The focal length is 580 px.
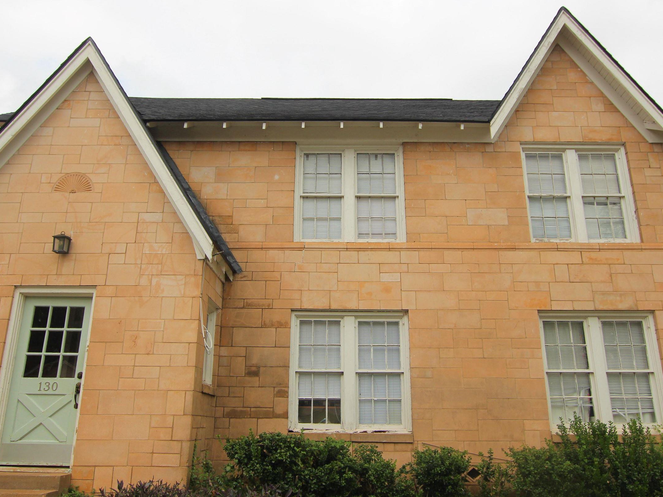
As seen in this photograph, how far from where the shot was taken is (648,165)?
10.4 metres

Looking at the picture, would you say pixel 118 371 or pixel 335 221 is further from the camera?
pixel 335 221

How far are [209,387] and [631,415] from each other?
6.66m

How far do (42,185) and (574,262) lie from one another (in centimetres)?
865

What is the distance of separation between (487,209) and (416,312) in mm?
2274

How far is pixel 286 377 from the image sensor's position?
9.34 metres

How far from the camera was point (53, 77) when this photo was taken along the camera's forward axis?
29.7 feet

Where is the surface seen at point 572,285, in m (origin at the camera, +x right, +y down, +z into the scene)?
(4.05, 0.62, 9.71)

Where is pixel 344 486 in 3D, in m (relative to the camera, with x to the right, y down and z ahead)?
(0.17, 3.14, 7.75)

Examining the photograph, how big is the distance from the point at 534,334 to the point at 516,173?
2.88m

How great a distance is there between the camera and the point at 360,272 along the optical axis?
32.2ft

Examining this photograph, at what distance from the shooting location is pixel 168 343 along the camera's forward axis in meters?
8.05

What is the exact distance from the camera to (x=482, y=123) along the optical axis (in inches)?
402

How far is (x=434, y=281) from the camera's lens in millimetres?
9756

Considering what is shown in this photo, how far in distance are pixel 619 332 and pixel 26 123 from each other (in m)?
10.1

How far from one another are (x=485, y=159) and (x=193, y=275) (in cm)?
561

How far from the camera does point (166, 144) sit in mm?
10663

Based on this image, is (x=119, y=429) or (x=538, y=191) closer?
(x=119, y=429)

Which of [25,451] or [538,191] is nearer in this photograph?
[25,451]

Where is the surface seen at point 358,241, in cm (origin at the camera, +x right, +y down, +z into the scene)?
(47, -12, 1005)

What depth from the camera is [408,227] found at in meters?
10.1
